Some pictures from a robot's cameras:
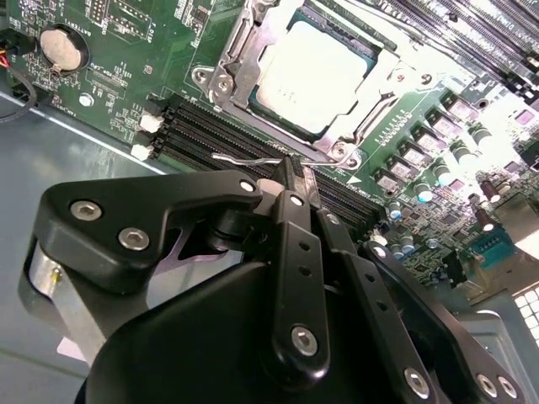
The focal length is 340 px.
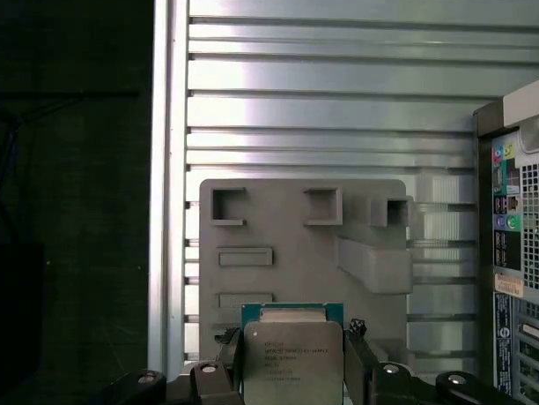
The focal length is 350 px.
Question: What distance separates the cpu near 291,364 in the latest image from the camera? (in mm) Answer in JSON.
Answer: {"estimate_mm": 149}

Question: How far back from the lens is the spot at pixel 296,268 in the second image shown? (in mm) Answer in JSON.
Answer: {"estimate_mm": 364}

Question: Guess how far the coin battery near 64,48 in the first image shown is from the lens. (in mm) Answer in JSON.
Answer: {"estimate_mm": 164}

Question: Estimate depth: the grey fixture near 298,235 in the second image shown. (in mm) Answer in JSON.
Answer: {"estimate_mm": 365}

